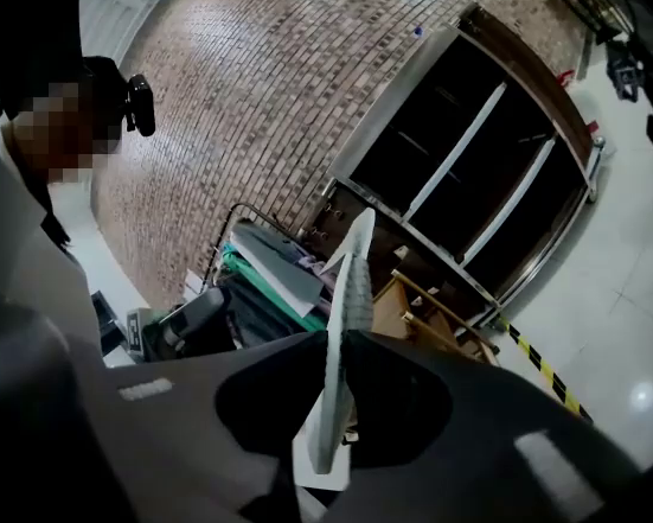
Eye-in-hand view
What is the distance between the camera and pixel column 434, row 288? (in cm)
63.2
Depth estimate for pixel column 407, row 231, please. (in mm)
595
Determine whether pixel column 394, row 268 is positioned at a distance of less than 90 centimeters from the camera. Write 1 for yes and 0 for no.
1
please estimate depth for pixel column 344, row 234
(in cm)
67.5
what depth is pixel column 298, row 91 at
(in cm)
84.2
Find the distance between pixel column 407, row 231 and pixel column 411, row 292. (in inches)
9.3
